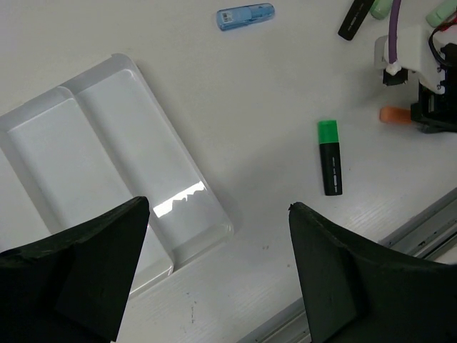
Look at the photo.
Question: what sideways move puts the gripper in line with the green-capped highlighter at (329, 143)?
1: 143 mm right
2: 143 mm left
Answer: 1: 143 mm right

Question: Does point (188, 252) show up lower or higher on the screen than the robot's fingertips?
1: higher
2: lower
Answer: 2: lower

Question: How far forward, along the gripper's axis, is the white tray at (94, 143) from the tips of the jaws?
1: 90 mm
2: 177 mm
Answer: 2: 177 mm

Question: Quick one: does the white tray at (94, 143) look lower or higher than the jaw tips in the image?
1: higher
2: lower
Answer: 1: higher

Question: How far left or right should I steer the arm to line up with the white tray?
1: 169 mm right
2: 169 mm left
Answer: 2: 169 mm left

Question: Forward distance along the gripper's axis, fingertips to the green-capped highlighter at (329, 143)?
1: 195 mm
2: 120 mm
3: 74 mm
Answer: 1: 195 mm

